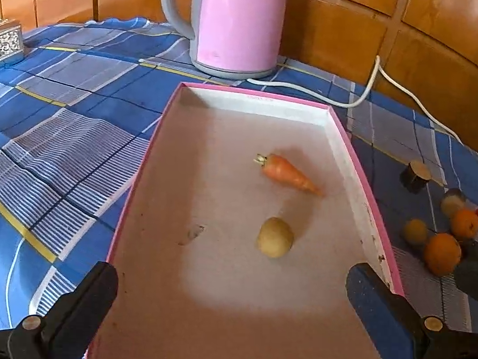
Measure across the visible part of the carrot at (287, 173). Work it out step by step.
Actual size ≈ 6.4 cm
Edge pixels: (256, 157), (319, 189)
Size in the image = √((319 − 256)² + (189 − 157)²) = 71 px
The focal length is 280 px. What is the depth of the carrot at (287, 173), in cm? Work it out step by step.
Depth = focal length × actual size / size in the image = 280 × 6.4 / 71 = 25.2 cm
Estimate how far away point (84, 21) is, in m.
0.656
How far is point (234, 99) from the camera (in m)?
0.316
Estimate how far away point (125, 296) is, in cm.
15.5
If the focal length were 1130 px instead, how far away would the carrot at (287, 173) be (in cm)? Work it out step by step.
Depth = focal length × actual size / size in the image = 1130 × 6.4 / 71 = 101.9 cm
